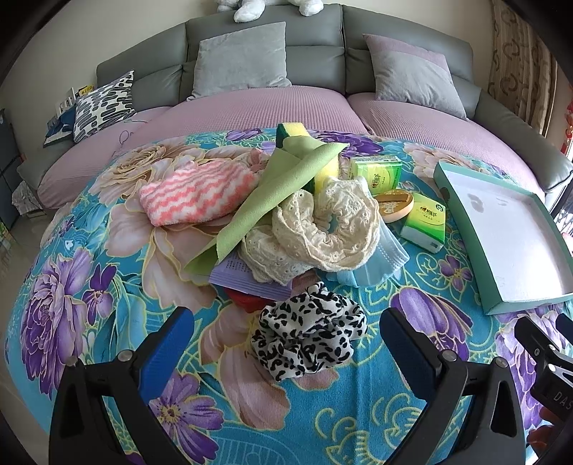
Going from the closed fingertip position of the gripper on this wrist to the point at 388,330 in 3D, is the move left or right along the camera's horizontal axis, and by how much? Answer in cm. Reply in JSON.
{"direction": "right", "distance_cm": 5.2}

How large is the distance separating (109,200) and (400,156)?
479 mm

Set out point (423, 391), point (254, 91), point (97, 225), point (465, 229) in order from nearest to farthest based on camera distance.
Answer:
point (423, 391), point (465, 229), point (97, 225), point (254, 91)

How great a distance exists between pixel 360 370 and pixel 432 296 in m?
0.10

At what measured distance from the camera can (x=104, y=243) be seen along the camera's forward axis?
21.7 cm

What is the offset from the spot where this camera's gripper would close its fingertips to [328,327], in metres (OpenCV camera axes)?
(0.026, 0.015, -0.004)

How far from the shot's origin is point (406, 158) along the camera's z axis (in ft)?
1.02

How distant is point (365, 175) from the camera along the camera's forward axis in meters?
0.22

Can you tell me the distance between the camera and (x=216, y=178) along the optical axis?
235mm

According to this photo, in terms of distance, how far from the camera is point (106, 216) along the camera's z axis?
0.24 metres

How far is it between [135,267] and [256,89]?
70.9cm

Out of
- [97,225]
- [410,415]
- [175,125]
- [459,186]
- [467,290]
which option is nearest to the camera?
[410,415]

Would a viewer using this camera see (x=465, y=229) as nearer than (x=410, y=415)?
No

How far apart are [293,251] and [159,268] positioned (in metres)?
0.14

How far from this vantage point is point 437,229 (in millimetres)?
185

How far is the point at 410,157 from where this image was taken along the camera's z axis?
0.31m

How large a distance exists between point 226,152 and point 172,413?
351 millimetres

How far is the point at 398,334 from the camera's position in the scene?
8.6cm

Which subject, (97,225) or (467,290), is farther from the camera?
(97,225)

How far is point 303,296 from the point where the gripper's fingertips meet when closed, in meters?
0.01

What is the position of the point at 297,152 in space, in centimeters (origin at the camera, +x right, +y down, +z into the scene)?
(1.1, -8.1, 18.0)

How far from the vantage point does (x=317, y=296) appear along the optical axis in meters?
0.13

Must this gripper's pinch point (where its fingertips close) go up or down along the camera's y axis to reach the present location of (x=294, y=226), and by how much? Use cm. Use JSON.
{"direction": "up", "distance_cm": 4.7}

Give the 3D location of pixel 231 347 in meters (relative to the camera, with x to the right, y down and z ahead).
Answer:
(-0.040, 0.076, 0.150)

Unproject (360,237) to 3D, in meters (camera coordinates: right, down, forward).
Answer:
(0.050, -0.006, 0.143)

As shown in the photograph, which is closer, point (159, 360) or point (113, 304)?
point (159, 360)

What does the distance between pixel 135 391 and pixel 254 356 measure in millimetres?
109
